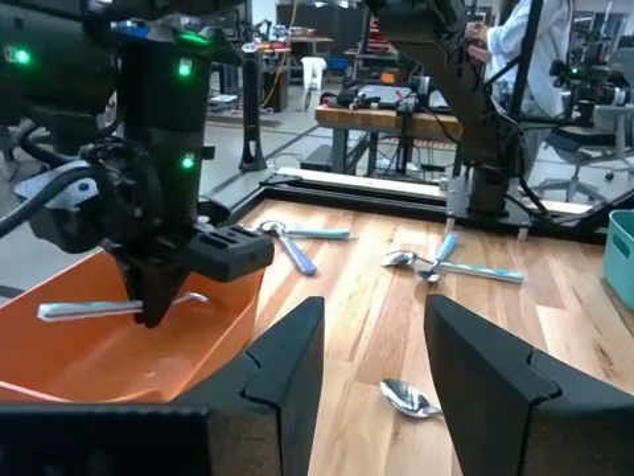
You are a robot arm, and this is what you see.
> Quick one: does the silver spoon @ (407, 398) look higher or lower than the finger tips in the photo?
lower
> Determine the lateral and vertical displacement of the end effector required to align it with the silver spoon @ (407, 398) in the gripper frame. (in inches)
1.6 to the right and 6.8 down
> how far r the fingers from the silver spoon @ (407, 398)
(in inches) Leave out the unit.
9.8
